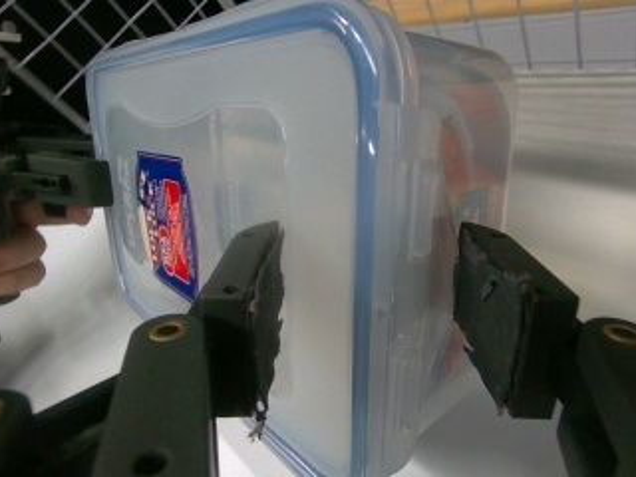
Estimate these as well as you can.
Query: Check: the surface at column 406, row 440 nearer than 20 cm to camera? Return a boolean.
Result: true
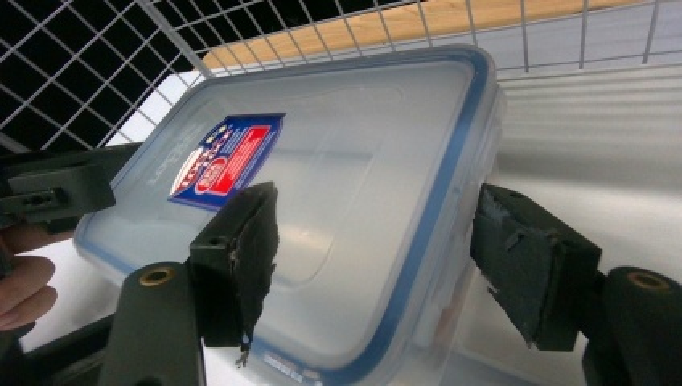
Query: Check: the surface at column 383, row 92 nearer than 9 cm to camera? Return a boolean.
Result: false
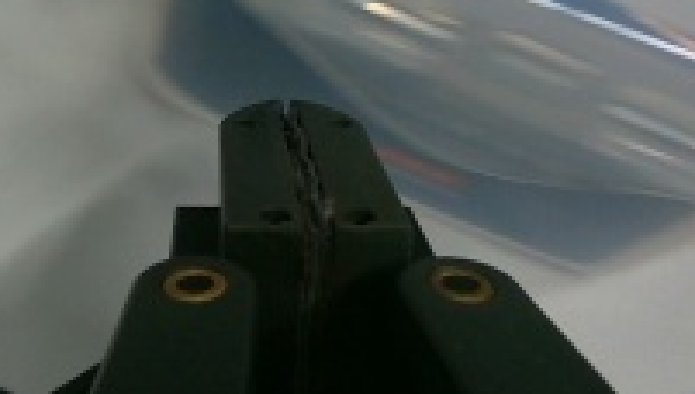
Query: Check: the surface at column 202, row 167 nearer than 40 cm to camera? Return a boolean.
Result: true
